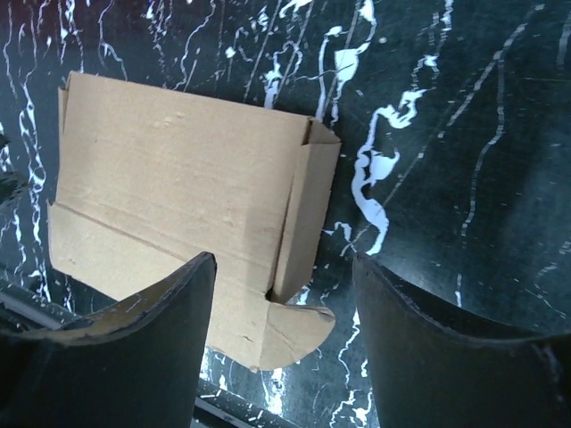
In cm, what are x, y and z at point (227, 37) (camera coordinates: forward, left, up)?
(22.8, 4.0, 11.8)

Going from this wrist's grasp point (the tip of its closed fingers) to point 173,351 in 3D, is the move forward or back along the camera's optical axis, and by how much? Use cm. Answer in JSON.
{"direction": "back", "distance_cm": 5.7}

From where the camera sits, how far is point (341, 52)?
200 millimetres

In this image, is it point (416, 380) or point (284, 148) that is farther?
point (284, 148)

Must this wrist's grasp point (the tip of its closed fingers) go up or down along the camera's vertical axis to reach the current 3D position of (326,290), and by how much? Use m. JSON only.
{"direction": "down", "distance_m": 0.028}

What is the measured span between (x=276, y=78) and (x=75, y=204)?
0.157m

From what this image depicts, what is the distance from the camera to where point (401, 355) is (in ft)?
0.283

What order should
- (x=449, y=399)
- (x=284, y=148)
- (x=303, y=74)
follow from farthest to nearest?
(x=303, y=74), (x=284, y=148), (x=449, y=399)

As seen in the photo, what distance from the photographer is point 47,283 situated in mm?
366

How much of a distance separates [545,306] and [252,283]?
0.153 metres

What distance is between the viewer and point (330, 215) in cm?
22.0

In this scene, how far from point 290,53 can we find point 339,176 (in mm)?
80

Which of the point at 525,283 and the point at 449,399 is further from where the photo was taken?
the point at 525,283

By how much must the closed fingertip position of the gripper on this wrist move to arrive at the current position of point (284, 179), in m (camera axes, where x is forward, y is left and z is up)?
(0.020, 0.001, 0.038)

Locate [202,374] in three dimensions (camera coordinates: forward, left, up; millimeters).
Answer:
(293, 72, -132)

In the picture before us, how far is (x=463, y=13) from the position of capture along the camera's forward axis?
0.564ft

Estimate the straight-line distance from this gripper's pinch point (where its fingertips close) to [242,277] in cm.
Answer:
4.3

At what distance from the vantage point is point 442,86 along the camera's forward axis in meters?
0.182

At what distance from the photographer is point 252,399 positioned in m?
0.274

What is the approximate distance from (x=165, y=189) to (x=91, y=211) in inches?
2.57

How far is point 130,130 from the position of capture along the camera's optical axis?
0.207 metres

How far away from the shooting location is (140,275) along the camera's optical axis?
216mm

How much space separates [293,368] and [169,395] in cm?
17.9

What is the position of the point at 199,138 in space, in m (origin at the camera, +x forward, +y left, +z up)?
(0.187, 0.048, 0.042)

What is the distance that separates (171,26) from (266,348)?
0.738 feet

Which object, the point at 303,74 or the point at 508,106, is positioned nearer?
the point at 508,106

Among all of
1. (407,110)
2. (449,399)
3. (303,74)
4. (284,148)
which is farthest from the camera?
(303,74)
